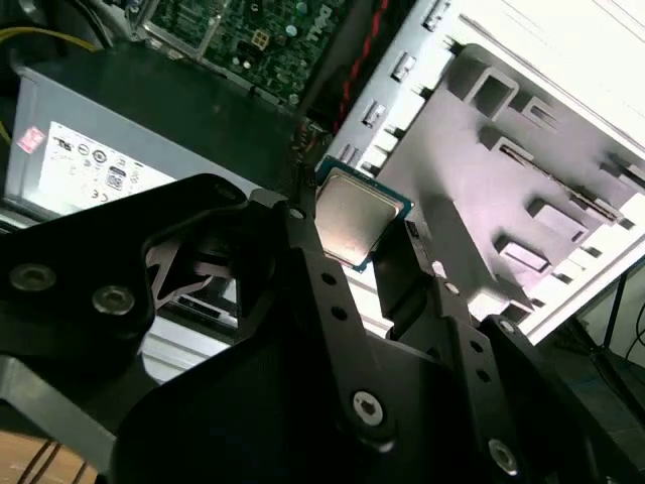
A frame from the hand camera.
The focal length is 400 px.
Prompt: Could you estimate how far pixel 459,48 is from the camera? (in centimetres)
Response: 31.4 cm

Prompt: Could you estimate how much farther pixel 543,253 is from the camera than pixel 259,66? (in centimetres)
Response: 9.4 cm

Prompt: how far away is pixel 40,122 from the camera in this shot
(in centimetres)
Response: 19.4 cm

Prompt: pixel 220,90 further from lens than pixel 575,328
Answer yes or no.
Response: No

Prompt: At what distance from the camera does pixel 364,372 appear? (in centimetres)
Response: 6.9 cm

Prompt: Say how far pixel 575,328 is from pixel 364,372. (in centimetres)
Response: 150.4 cm

